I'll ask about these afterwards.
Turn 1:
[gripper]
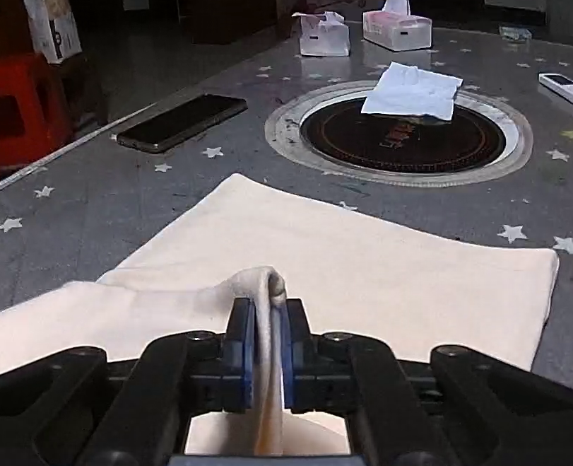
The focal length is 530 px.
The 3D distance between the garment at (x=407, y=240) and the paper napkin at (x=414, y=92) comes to 14.4 inches.
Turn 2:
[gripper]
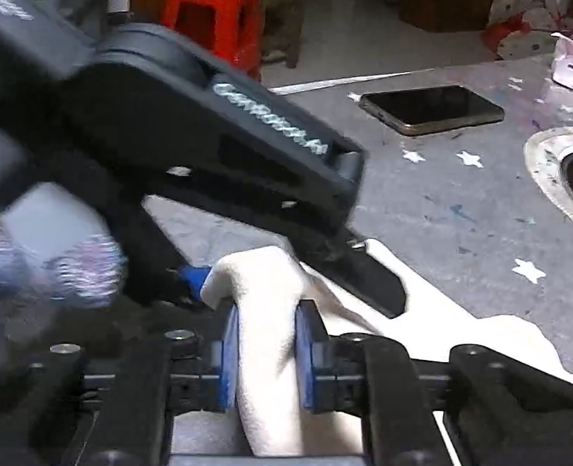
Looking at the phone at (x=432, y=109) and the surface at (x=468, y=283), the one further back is the phone at (x=432, y=109).
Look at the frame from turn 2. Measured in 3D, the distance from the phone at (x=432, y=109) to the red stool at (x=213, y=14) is 64.1 inches.
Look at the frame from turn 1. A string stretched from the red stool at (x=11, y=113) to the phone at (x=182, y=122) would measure 65.1 inches.
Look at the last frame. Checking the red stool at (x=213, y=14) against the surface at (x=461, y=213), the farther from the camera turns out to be the red stool at (x=213, y=14).
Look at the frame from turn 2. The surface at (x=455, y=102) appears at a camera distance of 21.2 inches.
